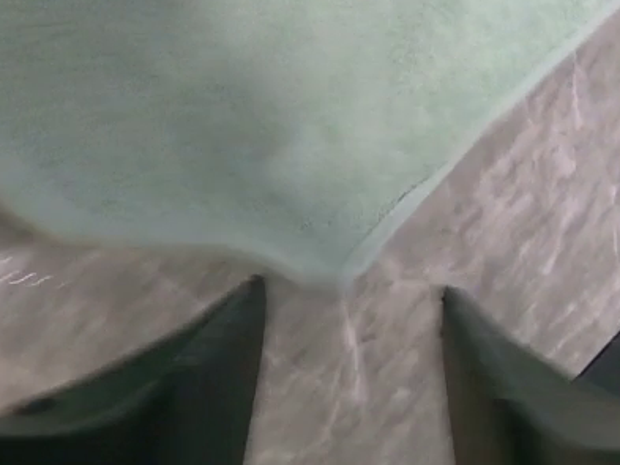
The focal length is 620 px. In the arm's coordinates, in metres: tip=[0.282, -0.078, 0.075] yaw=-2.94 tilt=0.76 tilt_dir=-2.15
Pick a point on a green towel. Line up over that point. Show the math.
Green towel: pixel (232, 48)
Spot straight below the gripper: (243, 214)
Gap right in the picture ~ 0.000 m
Gap up in the picture ~ 0.053 m
Picture right, in the arm's axes = (cos(yaw), sin(yaw)) = (cos(-2.94), sin(-2.94)) = (-0.980, -0.200)
Picture up, in the arm's axes = (-sin(yaw), cos(yaw)) = (0.200, -0.980)
Move = gap right * picture right + gap up * picture up = 0.000 * (-0.980, -0.200) + 0.053 * (0.200, -0.980) = (0.011, -0.052) m
Goal = tip + move = (0.282, -0.078) + (0.011, -0.052) = (0.293, -0.130) m
Distance to move = sqrt(0.011**2 + (-0.052)**2) = 0.053 m
Already lined up (within 0.02 m)? 0.053 >= 0.02, so no
